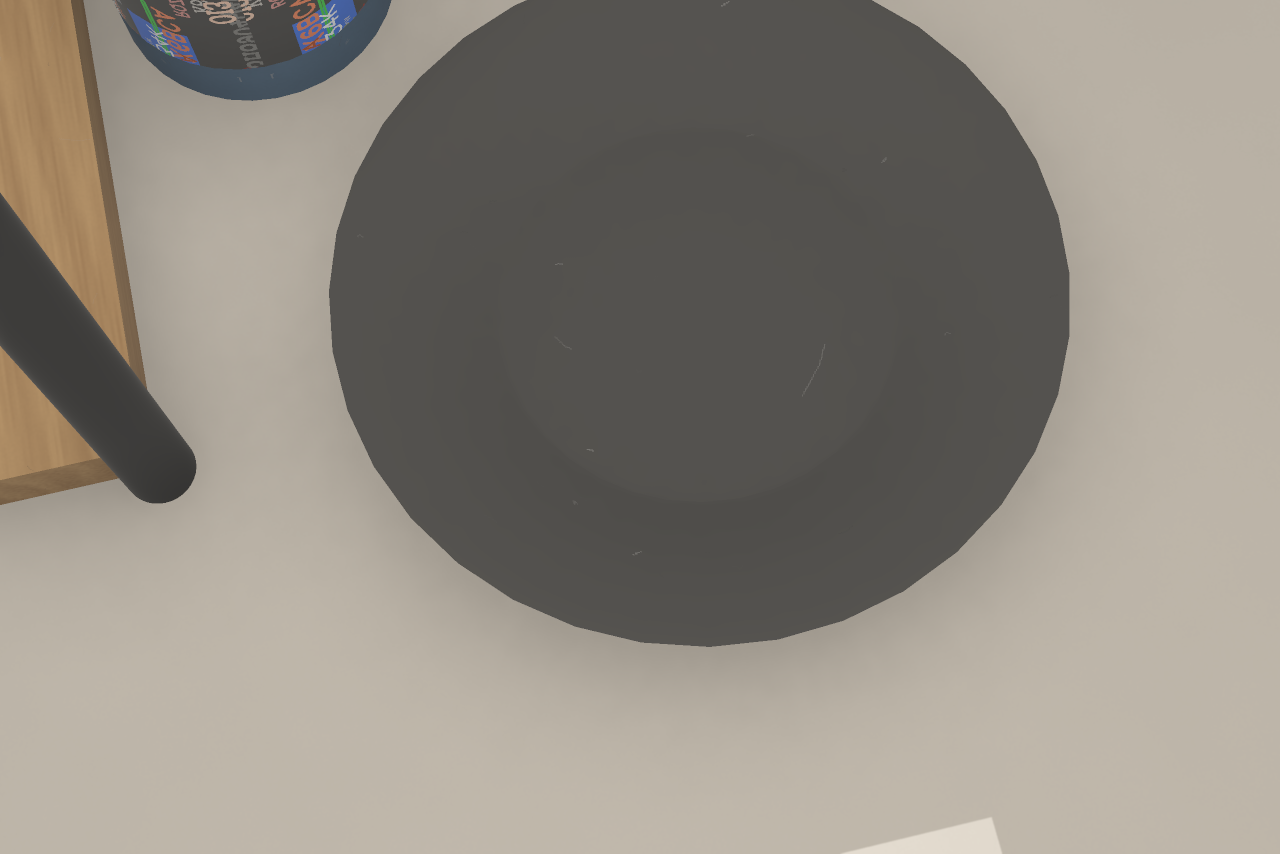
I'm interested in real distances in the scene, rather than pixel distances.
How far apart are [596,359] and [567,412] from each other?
0.54 inches

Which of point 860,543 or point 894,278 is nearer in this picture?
point 860,543

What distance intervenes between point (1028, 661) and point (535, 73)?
170 mm

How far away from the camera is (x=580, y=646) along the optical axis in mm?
418

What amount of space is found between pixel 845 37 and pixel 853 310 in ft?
0.206

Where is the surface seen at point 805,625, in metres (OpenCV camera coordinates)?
(0.033, 0.040, 0.399)

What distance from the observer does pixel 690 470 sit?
42.6 cm

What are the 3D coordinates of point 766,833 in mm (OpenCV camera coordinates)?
(26, 83, 405)

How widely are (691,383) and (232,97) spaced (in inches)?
5.06

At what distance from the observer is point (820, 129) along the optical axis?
448mm

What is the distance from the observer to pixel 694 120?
1.482 ft

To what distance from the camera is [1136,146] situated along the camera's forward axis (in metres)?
0.453

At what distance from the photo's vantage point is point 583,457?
1.401 ft

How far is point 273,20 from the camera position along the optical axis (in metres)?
0.430

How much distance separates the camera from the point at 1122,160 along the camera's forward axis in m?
0.452

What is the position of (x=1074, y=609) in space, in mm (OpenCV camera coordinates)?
(92, 39, 419)

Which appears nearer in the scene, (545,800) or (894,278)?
(545,800)

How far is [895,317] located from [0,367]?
0.639 ft

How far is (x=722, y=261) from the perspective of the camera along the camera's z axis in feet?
1.447

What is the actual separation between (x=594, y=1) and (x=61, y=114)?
12.3 centimetres
